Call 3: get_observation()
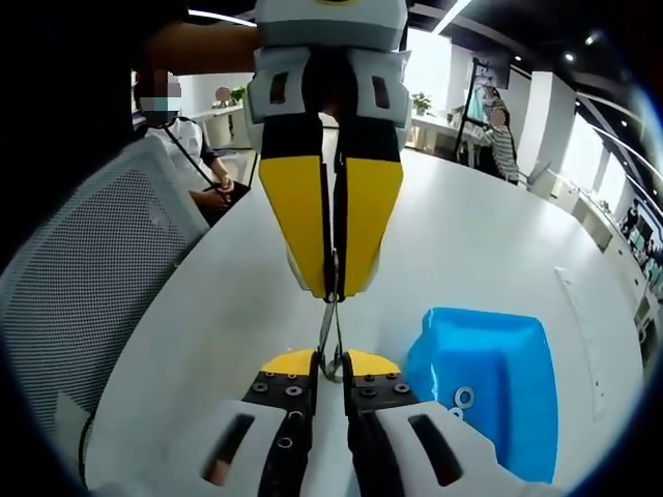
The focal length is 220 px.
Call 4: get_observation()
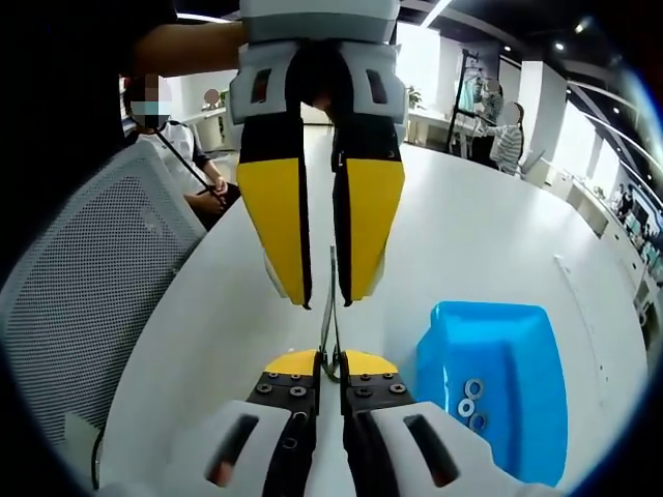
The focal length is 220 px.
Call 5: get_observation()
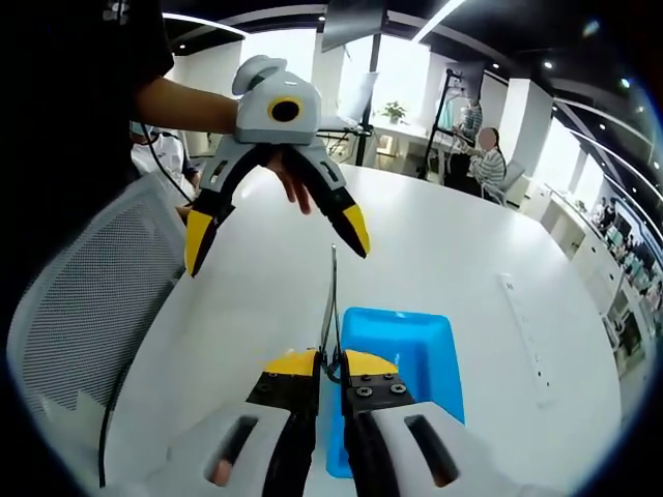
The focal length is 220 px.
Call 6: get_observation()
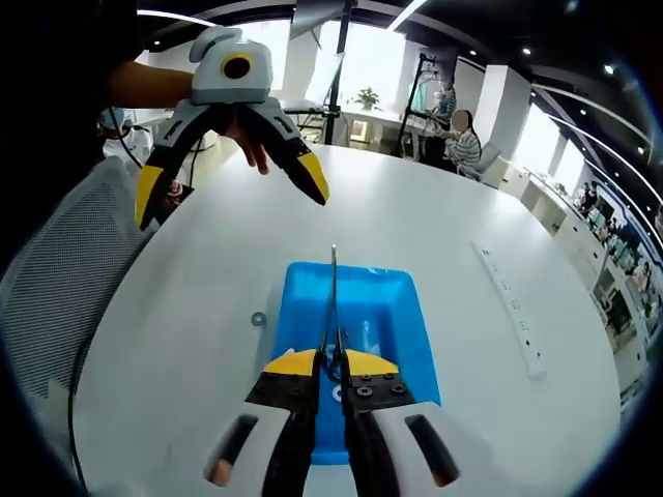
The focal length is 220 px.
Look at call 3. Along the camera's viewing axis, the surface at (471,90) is 43 inches out.
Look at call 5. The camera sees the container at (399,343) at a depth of 10 inches.
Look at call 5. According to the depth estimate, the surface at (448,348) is 8 inches from the camera.
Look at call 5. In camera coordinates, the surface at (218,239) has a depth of 14 inches.
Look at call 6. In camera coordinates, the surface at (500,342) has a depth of 8 inches.
